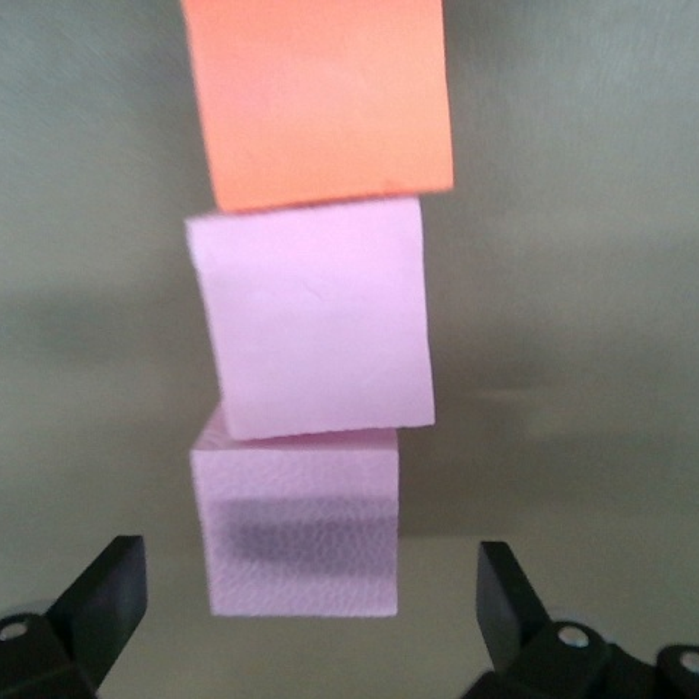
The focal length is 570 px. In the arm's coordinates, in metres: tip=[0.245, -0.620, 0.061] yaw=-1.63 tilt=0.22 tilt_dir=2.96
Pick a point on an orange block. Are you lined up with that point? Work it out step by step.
Orange block: pixel (322, 95)
Spot straight below the gripper: (313, 565)
Offset right in the image ≈ 0.007 m
Offset up in the image ≈ 0.127 m
Image right, in the arm's axes = (cos(yaw), sin(yaw)) = (cos(-1.63), sin(-1.63)) = (-0.059, -0.998)
Image up, in the arm's axes = (-sin(yaw), cos(yaw)) = (0.998, -0.059)
Move = offset right · image right + offset up · image up = 0.007 · (-0.059, -0.998) + 0.127 · (0.998, -0.059) = (0.126, -0.014) m
New position = tip + move = (0.245, -0.620) + (0.126, -0.014) = (0.371, -0.634) m
Distance to move = √(0.126² + (-0.014)²) = 0.127 m
Lined up (within 0.02 m)? 0.127 ≥ 0.02, so no
